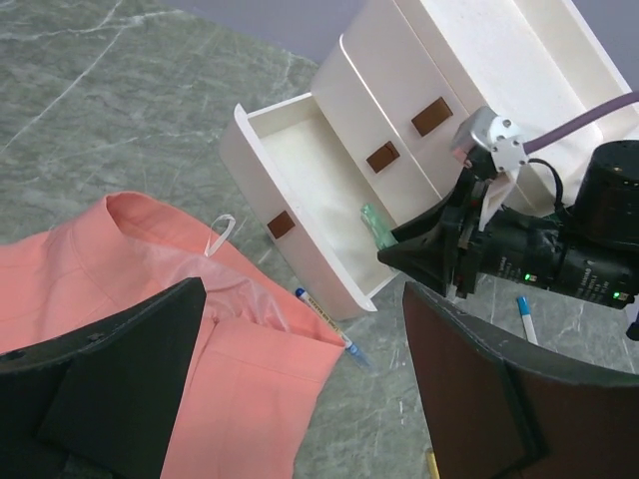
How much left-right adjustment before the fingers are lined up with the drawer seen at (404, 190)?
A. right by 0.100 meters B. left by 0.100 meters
A. right by 0.100 meters

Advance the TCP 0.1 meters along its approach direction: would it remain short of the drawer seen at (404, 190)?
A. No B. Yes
B. Yes

